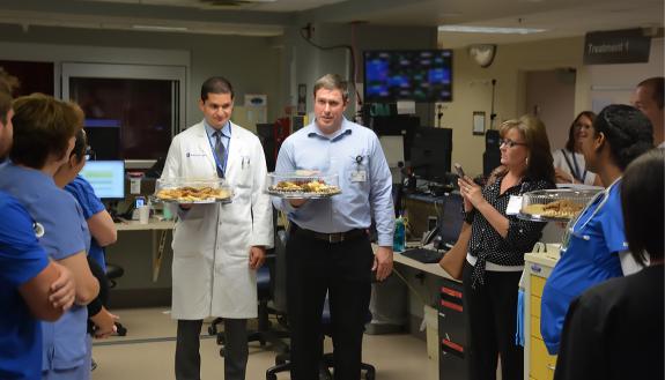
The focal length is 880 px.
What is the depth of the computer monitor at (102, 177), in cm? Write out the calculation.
Opposite edges: (80, 174), (124, 174)
Real size: about 33.1 cm
Size in pixels = 124 - 80 = 44 px
Depth = focal length * real size / size in pixels = 880 * 33.1 / 44 = 662.0 cm
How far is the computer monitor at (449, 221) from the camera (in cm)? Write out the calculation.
Opposite edges: (456, 193), (447, 250)
Real size: about 33.5 cm
Size in pixels = sqrt((456 - 447)^2 + (250 - 193)^2) = 58 px
Depth = focal length * real size / size in pixels = 880 * 33.5 / 58 = 508.3 cm
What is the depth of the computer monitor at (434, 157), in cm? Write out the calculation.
Opposite edges: (431, 126), (431, 180)
Real size: about 37.9 cm
Size in pixels = 180 - 126 = 54 px
Depth = focal length * real size / size in pixels = 880 * 37.9 / 54 = 617.6 cm
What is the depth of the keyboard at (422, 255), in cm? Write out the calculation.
Opposite edges: (402, 252), (441, 259)
Real size: about 23.2 cm
Size in pixels = sqrt((441 - 402)^2 + (259 - 252)^2) = 40 px
Depth = focal length * real size / size in pixels = 880 * 23.2 / 40 = 510.4 cm
